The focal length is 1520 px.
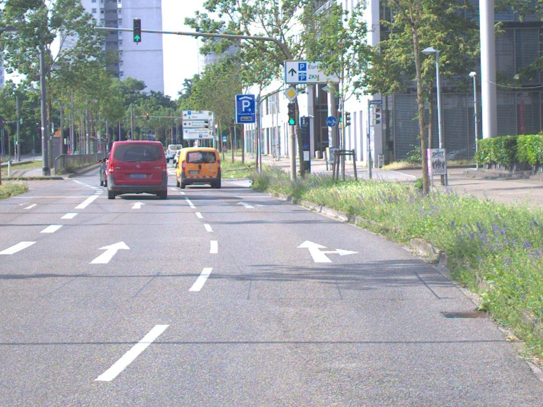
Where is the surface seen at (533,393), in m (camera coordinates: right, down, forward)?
(1.57, 1.12, 9.06)

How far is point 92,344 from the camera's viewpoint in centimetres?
1127

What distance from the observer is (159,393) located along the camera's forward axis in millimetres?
9167

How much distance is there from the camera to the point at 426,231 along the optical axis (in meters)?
23.3

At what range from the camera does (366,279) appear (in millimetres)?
16527

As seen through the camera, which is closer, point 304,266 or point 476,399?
point 476,399

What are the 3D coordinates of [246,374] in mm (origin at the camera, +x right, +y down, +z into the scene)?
(-158, 1098, 9796)

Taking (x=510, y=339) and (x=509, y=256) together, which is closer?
(x=510, y=339)

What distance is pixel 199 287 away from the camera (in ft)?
51.8

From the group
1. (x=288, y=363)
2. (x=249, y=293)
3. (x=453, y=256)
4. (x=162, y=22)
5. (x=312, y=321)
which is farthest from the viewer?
(x=162, y=22)

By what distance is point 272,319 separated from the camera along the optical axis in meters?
13.1

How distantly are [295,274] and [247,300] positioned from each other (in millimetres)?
2964

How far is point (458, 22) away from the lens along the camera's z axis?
7573 cm

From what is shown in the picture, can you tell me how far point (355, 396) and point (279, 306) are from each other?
16.2 feet

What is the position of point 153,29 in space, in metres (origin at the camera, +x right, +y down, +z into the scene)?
(-4.17, -6.09, 53.36)

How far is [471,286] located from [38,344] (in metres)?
5.92

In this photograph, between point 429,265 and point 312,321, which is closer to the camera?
point 312,321

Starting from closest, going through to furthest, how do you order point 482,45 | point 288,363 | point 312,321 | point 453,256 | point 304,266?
point 288,363, point 312,321, point 304,266, point 453,256, point 482,45

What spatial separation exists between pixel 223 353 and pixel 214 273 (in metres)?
6.67

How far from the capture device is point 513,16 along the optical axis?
74.6m

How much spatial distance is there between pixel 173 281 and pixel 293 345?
17.3ft

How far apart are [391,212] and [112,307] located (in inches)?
586

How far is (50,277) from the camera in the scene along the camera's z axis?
55.1 ft
